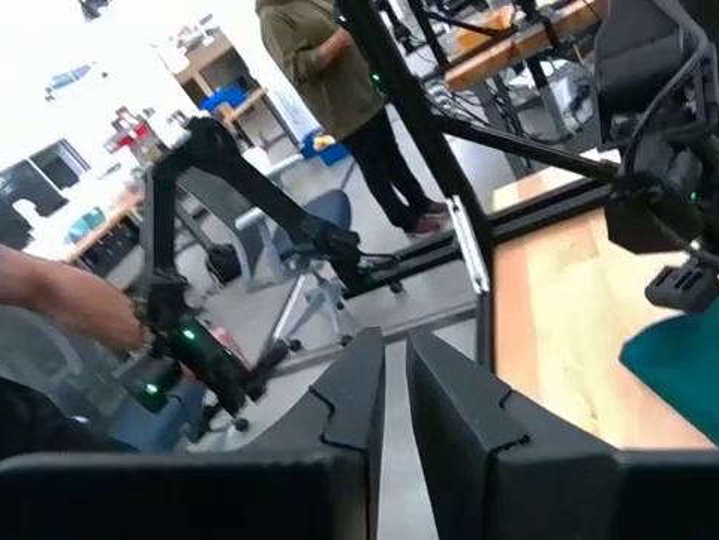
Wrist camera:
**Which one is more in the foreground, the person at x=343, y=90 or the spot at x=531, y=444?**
Comparing the person at x=343, y=90 with the spot at x=531, y=444, the nearer to the camera is the spot at x=531, y=444.

